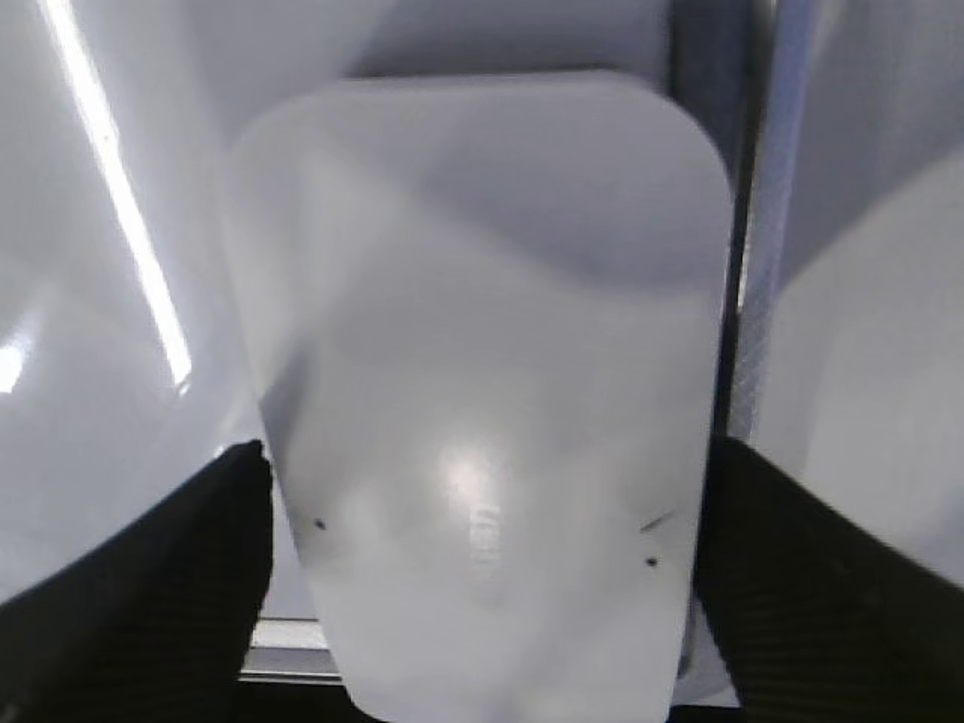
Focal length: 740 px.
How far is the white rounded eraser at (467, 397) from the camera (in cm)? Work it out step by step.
Real size ≈ 6.4 cm
Edge pixels: (261, 397), (711, 397)
Size in pixels = 711 - 261 = 450 px
Distance = focal length · real size / size in pixels = 740 · 6.4 / 450 = 10.5 cm
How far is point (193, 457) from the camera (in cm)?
16.5
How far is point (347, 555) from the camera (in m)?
0.121
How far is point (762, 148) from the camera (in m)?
0.115
